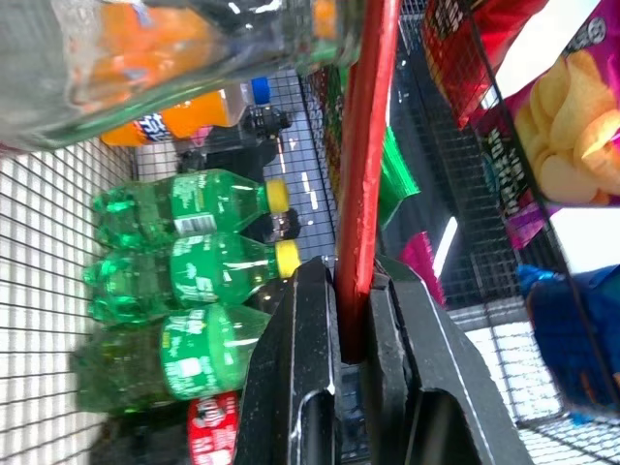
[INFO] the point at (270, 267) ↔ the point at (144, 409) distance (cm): 13.1
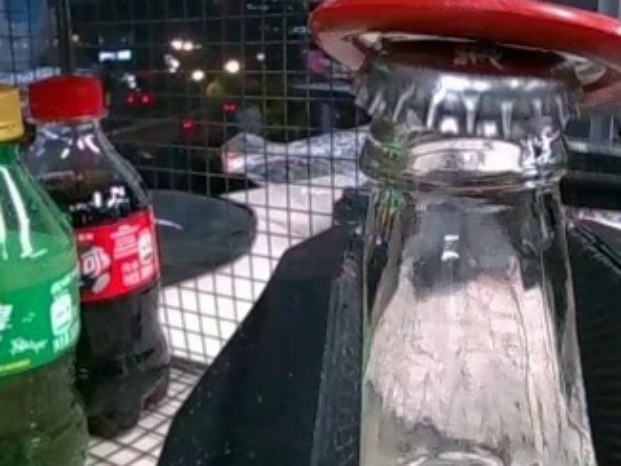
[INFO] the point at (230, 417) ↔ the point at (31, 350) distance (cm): 23.5
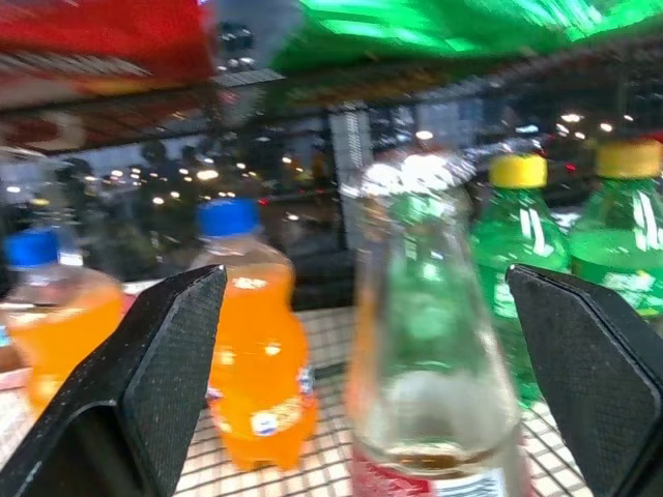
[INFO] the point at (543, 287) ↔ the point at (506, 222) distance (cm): 17.0
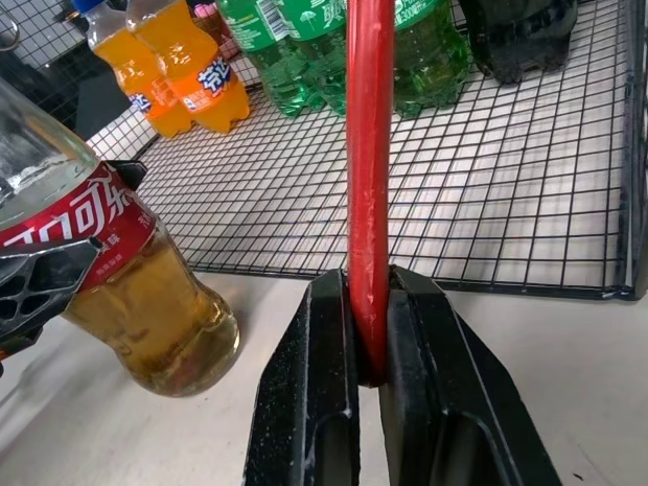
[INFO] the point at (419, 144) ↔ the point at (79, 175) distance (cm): 19.1
